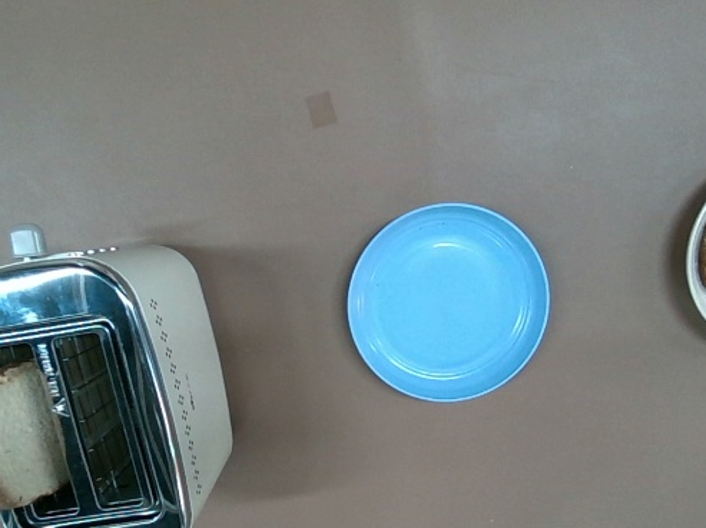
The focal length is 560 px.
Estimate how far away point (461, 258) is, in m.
0.55
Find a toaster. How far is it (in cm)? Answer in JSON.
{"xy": [110, 319], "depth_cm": 39.5}
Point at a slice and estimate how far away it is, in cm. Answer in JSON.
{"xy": [9, 440], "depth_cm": 39.2}
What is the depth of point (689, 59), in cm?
51.5
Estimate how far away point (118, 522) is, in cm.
43.3
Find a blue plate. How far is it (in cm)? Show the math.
Location: (447, 291)
Endpoints: (348, 302), (549, 302)
Apparent size = 549 - 348 = 201 px
Actual size: about 19.8 cm
Depth = focal length * actual size / apparent size = 560 * 19.8 / 201 = 55.2 cm
